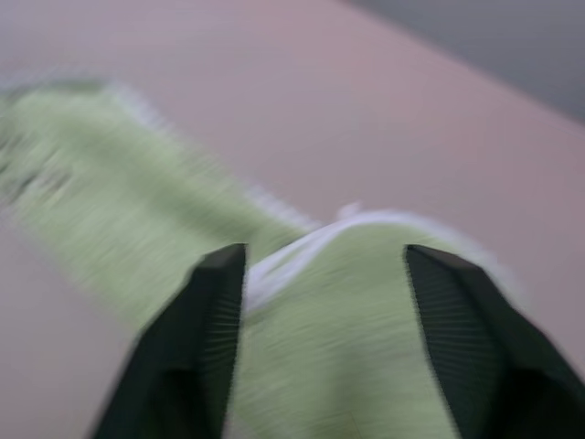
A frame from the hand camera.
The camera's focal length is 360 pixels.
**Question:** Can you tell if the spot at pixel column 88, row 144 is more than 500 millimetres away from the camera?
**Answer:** no

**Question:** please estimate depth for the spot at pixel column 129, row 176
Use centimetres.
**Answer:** 20.9 centimetres

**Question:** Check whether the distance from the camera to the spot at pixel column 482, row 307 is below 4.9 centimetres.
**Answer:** no

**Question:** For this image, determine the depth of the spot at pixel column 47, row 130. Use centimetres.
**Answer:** 22.4 centimetres

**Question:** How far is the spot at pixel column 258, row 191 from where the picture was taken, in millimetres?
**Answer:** 214 millimetres

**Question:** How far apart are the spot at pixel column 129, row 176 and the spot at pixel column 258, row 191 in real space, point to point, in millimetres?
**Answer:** 75 millimetres

